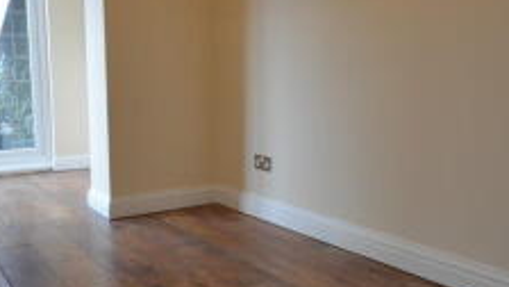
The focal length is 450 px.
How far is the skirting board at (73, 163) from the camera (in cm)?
425.8
